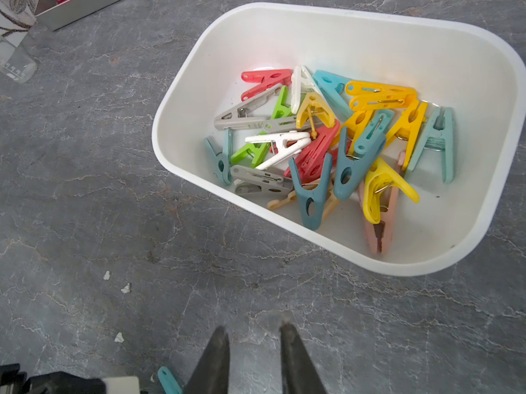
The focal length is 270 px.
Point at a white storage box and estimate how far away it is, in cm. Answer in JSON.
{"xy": [464, 70], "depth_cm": 18.7}
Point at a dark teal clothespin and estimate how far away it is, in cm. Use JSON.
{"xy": [221, 158], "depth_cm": 26.2}
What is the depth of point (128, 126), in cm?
34.1
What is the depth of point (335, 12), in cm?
21.0
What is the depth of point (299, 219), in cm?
22.8
